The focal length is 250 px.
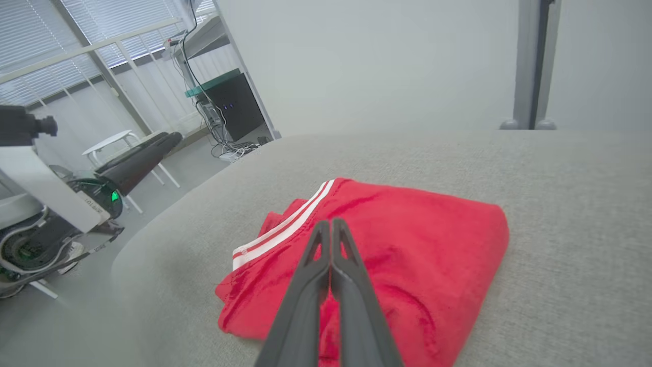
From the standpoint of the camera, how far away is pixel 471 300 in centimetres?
15.2

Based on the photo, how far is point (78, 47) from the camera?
6.601 ft

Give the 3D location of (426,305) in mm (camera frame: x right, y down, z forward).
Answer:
(61, 61, 147)

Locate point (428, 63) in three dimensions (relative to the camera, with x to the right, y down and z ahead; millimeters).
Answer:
(272, -362, 644)

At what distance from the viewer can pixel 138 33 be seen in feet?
7.163

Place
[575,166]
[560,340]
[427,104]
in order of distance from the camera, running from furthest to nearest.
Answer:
1. [427,104]
2. [575,166]
3. [560,340]

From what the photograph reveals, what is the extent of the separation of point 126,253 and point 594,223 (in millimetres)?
632

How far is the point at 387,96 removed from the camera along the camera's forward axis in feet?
2.529

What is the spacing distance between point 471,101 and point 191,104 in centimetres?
257.4

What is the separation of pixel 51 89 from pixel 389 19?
2834mm

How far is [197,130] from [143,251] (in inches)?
95.40

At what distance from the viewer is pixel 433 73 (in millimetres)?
651

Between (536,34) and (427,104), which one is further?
(427,104)

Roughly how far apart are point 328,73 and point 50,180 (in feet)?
2.704

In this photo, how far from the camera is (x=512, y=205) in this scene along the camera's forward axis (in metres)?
0.225

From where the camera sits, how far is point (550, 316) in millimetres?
150

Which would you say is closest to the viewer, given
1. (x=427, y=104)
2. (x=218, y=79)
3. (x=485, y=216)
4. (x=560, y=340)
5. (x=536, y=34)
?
(x=560, y=340)

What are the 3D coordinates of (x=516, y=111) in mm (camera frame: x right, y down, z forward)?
(464, -218, 586)

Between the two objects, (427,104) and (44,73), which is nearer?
(427,104)

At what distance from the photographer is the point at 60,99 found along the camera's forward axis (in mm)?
2039

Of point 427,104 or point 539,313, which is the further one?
point 427,104

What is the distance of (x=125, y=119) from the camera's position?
7.098ft

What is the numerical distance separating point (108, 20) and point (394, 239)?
3141mm
